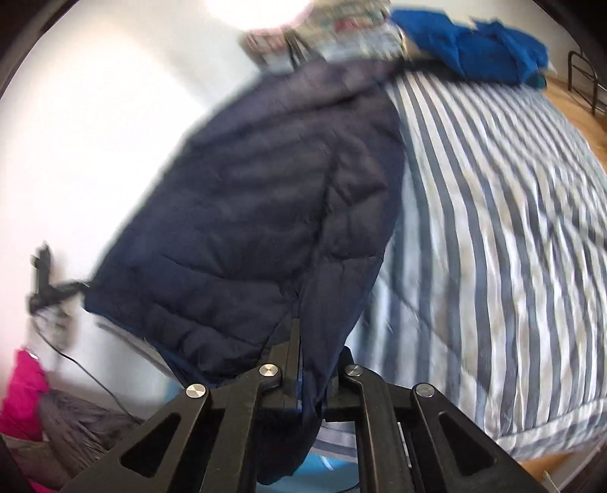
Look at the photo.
1. The spot at (258, 188) vs the spot at (476, 343): is the first one nearer the camera?
[a] No
[b] Yes
[a] No
2. How far is the spot at (230, 123) from where the picture was taken?
[a] 9.2 centimetres
[b] 43.6 centimetres
[c] 20.0 centimetres
[d] 95.0 centimetres
[b] 43.6 centimetres
3. Using depth, how far is the spot at (230, 123) from the spot at (460, 304)?
[a] 24.4 centimetres
[b] 11.4 centimetres
[c] 5.4 centimetres
[d] 51.9 centimetres
[d] 51.9 centimetres
4. Which is more close to camera, the spot at (460, 304) or the spot at (477, 140)?
[a] the spot at (477, 140)
[b] the spot at (460, 304)
[b] the spot at (460, 304)
5. The spot at (296, 255) vs the spot at (277, 86): is the first one nearer the camera?
[a] No
[b] Yes
[b] Yes
